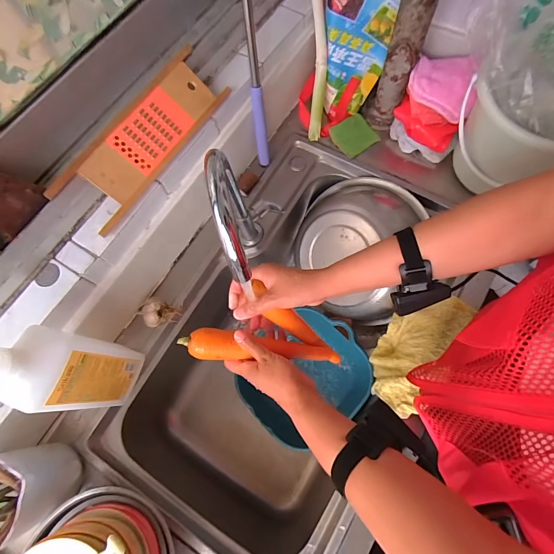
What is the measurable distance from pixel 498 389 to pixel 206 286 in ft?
1.644

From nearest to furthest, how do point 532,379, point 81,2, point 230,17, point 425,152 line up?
point 532,379 < point 81,2 < point 230,17 < point 425,152

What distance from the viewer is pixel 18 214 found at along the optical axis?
1.470 feet

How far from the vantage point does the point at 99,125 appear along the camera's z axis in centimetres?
52.5

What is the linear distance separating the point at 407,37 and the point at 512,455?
2.089 ft

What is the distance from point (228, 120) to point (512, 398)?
58.6cm

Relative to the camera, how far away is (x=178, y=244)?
0.657 meters

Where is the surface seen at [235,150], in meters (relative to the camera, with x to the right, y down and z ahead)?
(-0.124, -0.379, 1.004)

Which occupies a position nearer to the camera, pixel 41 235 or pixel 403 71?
pixel 41 235

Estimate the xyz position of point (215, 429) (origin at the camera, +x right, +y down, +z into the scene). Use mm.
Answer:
(-142, 350, 772)

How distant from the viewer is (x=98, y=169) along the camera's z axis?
0.489 m

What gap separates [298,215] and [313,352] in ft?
1.204

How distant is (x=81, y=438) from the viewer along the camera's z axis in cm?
58.4

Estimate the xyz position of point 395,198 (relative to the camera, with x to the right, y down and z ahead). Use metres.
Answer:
(0.240, -0.159, 0.680)

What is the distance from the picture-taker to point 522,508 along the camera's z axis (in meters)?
0.317

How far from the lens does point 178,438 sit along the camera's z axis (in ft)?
2.401

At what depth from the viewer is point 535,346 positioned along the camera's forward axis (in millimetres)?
291

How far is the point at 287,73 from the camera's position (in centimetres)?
71.3

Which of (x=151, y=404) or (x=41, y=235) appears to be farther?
(x=151, y=404)

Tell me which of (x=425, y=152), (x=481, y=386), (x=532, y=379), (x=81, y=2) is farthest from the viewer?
(x=425, y=152)

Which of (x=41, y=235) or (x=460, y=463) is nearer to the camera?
(x=460, y=463)

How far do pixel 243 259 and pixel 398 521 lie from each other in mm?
289

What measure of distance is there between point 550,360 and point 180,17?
70.2 centimetres
